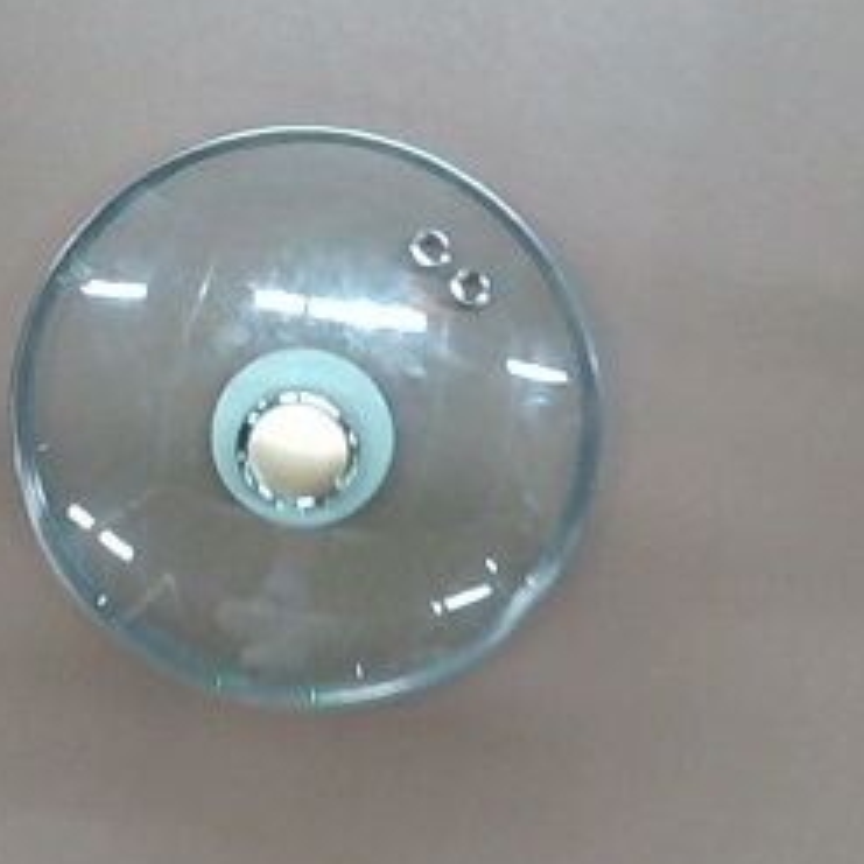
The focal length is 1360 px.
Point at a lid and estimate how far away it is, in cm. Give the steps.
Pixel: (309, 397)
Opposite edges: (15, 416), (599, 416)
Span in pixels = 599 - 15 = 584 px
True span ~ 23.9 cm
Depth = focal length * true span / span in pixels = 1360 * 23.9 / 584 = 55.7 cm
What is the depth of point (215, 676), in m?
0.572
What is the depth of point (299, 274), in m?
0.545
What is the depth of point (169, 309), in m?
0.550
